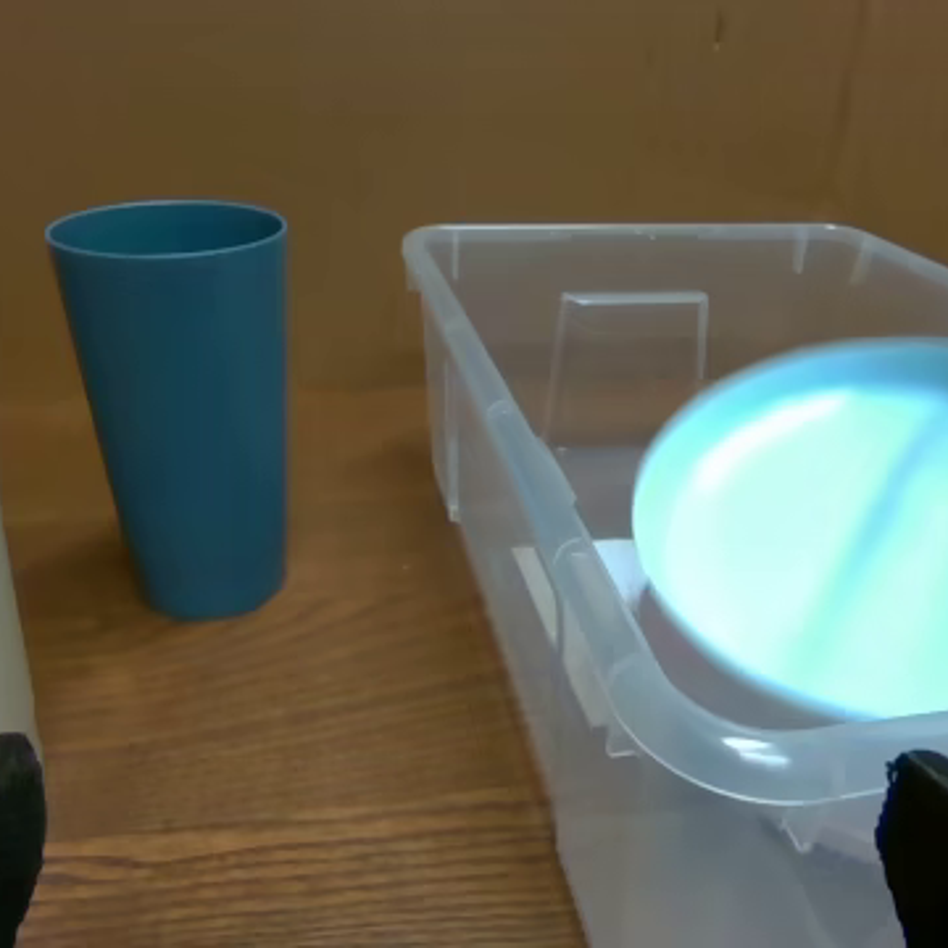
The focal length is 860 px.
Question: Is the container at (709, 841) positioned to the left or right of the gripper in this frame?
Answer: Right.

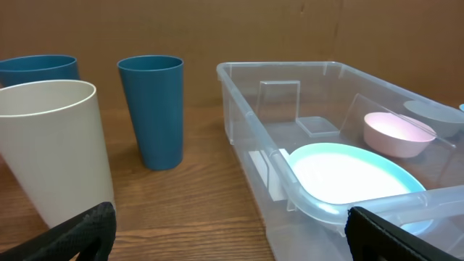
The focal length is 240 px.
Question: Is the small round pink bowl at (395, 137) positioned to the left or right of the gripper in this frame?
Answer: Right.

